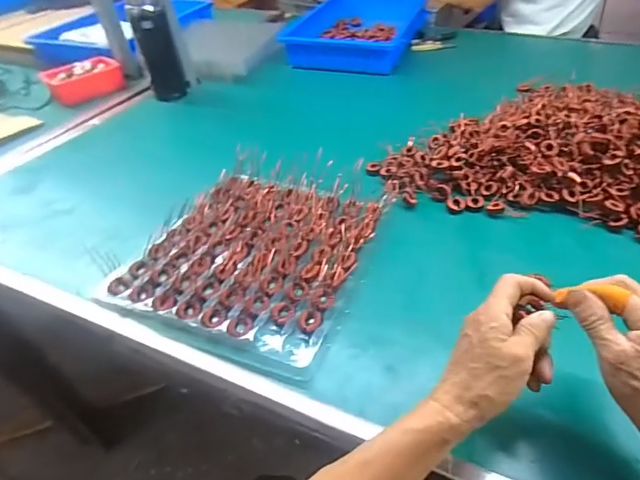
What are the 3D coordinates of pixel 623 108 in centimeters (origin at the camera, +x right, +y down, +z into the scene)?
(45.4, -19.6, 59.5)

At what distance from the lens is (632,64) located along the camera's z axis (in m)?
0.985

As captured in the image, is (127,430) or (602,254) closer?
(602,254)

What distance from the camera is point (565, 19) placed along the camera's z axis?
1133 millimetres

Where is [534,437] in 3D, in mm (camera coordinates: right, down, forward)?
(217, 199, 413)

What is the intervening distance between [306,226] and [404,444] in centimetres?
34.6

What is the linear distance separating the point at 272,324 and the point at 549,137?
0.487 m

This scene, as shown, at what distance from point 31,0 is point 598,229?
2003mm

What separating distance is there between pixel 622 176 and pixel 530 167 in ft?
0.403

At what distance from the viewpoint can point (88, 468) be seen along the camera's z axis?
3.603 feet

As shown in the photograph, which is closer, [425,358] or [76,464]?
[425,358]

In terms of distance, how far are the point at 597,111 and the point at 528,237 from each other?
246 millimetres

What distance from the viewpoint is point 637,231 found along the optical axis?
0.534 meters

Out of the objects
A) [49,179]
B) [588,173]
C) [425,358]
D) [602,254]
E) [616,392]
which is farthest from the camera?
[49,179]

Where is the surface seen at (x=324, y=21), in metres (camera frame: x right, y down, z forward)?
(0.018, -0.655, 1.284)

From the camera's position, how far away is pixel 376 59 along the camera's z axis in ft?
3.477

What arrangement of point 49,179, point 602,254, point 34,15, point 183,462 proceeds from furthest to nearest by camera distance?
point 34,15 → point 183,462 → point 49,179 → point 602,254

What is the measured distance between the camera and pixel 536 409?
0.424m

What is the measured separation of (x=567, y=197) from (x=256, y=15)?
1315 millimetres

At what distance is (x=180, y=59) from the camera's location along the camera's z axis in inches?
40.39

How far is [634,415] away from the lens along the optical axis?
0.299 m

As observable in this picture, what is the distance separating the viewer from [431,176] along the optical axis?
0.670 metres

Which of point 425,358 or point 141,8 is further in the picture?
point 141,8
